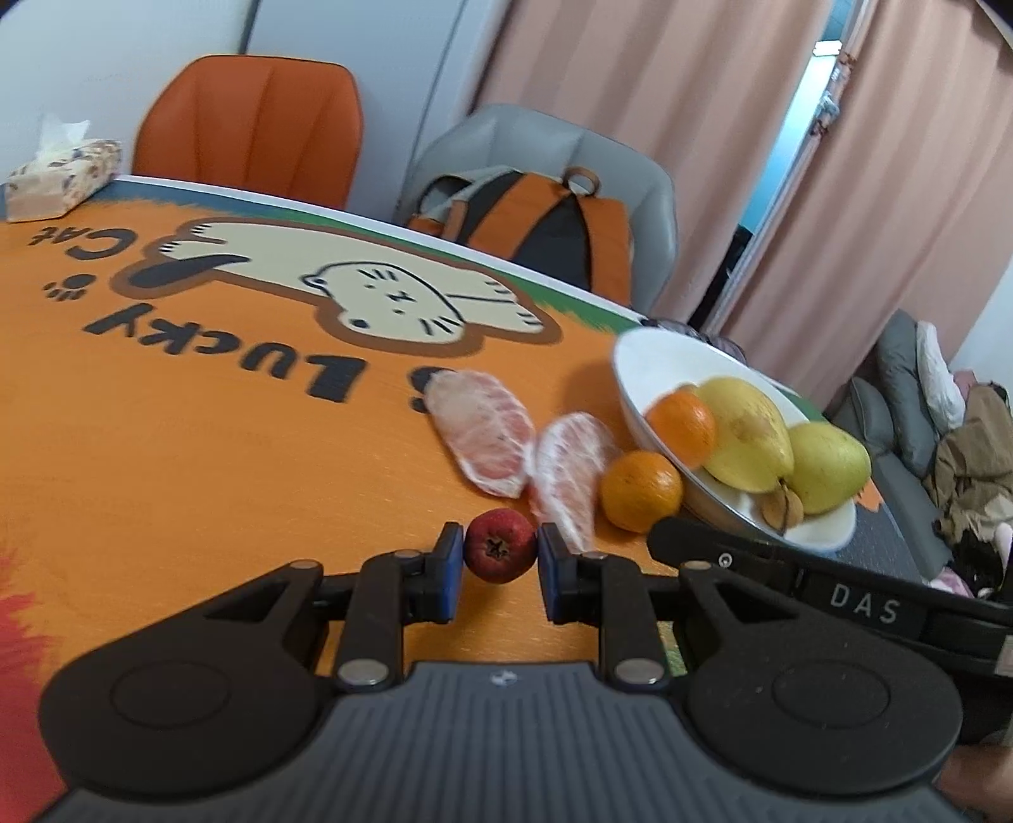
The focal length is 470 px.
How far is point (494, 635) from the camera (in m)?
0.16
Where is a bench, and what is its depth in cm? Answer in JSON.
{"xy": [190, 455], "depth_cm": 17.0}
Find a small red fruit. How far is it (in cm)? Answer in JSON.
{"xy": [501, 545], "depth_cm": 14.0}
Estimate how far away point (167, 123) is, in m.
0.59
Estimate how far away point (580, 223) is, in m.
0.68
